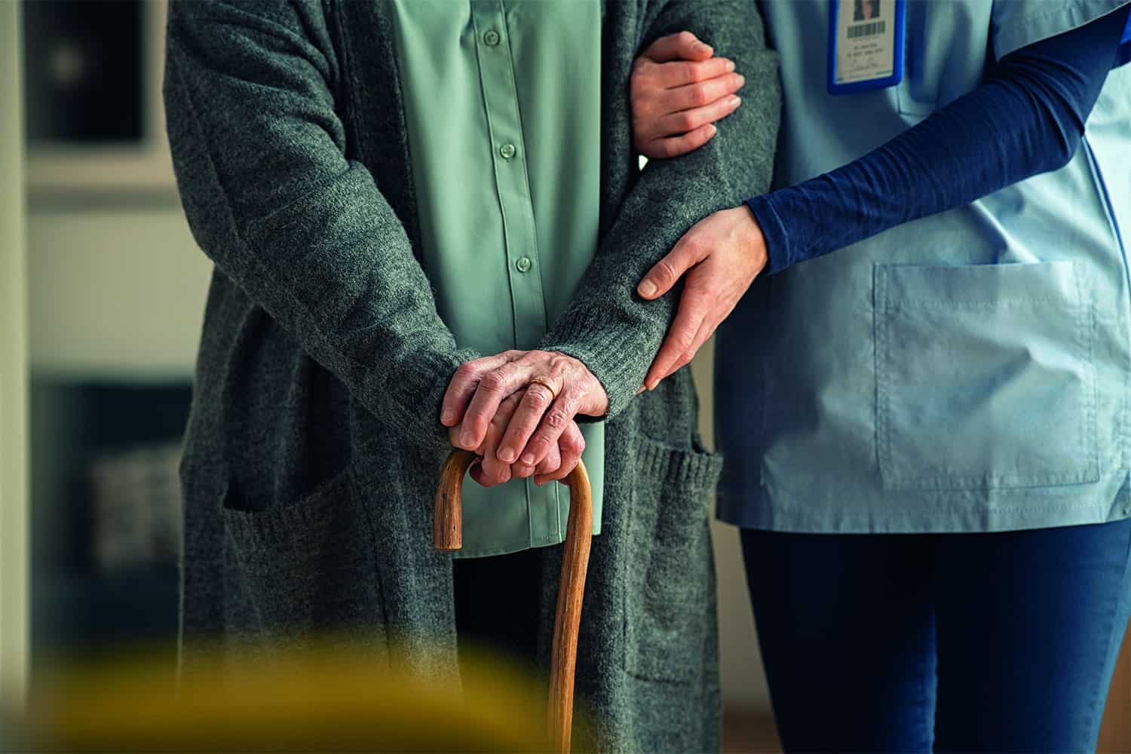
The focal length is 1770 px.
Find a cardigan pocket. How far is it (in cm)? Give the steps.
Position in the image: (669, 563)
Edge pixels: (663, 678), (674, 448)
Apparent size = √((674 - 663)² + (678 - 448)²) = 230 px
Actual size ≈ 20.7 cm
Depth = focal length · actual size / apparent size = 1770 · 20.7 / 230 = 159.3 cm
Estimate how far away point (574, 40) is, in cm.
150.8
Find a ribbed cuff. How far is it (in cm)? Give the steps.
Position in the image: (602, 355)
Edge pixels: (567, 319), (637, 389)
Apparent size = √((637 - 567)² + (389 - 319)²) = 99 px
Actual size ≈ 8.0 cm
Depth = focal length · actual size / apparent size = 1770 · 8.0 / 99 = 143.0 cm
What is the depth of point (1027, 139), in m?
1.49
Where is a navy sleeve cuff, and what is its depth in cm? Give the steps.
Position in the image: (771, 234)
Edge pixels: (760, 196), (783, 269)
Apparent size = √((783 - 760)² + (269 - 196)²) = 77 px
Actual size ≈ 6.5 cm
Depth = focal length · actual size / apparent size = 1770 · 6.5 / 77 = 149.4 cm
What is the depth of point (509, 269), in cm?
150.3
